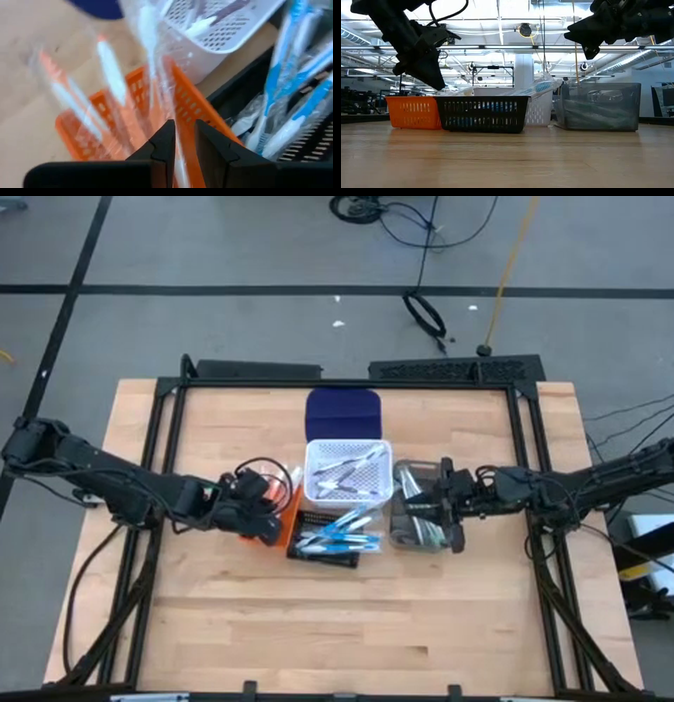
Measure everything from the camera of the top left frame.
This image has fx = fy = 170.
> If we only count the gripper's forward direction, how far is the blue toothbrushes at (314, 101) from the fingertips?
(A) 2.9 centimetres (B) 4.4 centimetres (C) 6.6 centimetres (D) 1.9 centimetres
(C) 6.6 centimetres
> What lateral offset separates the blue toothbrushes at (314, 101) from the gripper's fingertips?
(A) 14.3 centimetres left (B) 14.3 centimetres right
(B) 14.3 centimetres right
